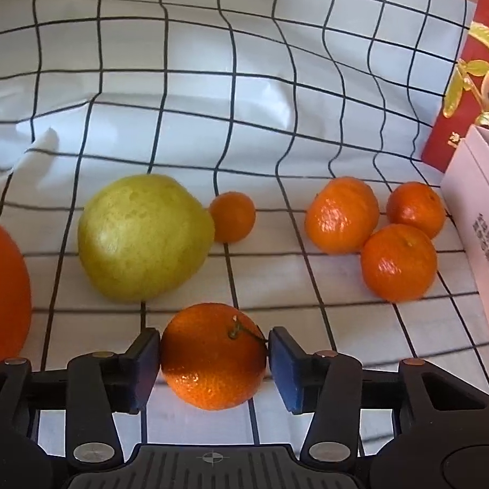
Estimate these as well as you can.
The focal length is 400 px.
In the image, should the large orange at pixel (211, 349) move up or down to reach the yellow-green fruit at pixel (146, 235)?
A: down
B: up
B
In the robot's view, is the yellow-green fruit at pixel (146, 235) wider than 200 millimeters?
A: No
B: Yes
A
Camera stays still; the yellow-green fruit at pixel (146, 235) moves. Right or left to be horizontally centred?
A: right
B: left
A
